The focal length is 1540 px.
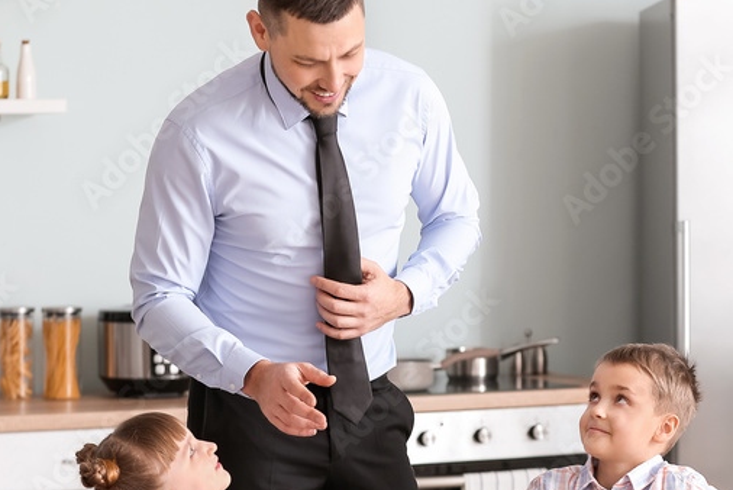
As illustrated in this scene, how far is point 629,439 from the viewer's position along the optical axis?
6.99 ft

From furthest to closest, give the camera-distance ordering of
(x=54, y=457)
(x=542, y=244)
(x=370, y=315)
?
1. (x=542, y=244)
2. (x=54, y=457)
3. (x=370, y=315)

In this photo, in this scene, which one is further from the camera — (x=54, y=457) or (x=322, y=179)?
(x=54, y=457)

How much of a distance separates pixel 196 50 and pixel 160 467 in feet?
7.21

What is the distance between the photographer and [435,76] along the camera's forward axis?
165 inches

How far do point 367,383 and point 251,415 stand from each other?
17 cm

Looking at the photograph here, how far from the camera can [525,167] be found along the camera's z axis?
14.0 ft

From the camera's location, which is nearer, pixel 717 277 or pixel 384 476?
pixel 384 476

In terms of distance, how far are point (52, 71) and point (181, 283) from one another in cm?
185

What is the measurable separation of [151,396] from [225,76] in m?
1.54

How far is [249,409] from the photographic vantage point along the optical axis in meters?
2.18

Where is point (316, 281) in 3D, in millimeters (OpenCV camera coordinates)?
(-67, 50, 2099)

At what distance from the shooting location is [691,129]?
3879 millimetres

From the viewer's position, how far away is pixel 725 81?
3.87 metres

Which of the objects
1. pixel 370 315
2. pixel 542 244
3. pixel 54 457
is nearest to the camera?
pixel 370 315

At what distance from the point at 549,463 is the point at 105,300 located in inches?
46.6

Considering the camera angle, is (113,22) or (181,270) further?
(113,22)

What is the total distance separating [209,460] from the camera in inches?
78.5

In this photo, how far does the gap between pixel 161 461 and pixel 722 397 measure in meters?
2.29

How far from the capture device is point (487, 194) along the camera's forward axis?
4.24 meters

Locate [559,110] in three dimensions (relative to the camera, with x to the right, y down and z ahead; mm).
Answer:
(540, -375, 4276)

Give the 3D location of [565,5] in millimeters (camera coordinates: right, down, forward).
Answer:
(558, -673, 4278)

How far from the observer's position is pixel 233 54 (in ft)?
13.1
